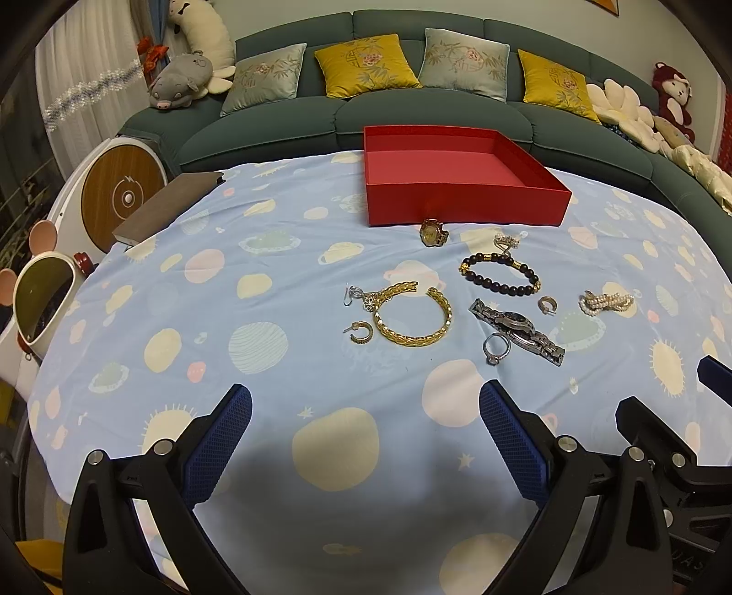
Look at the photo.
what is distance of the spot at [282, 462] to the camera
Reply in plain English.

Depth: 15.0 centimeters.

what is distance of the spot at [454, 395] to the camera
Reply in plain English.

Depth: 17.1 centimeters.

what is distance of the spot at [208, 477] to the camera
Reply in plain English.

Depth: 6.8 centimeters.

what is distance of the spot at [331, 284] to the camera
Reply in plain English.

Depth: 24.2 centimeters.

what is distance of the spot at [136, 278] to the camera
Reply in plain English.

Depth: 28.1 centimeters.

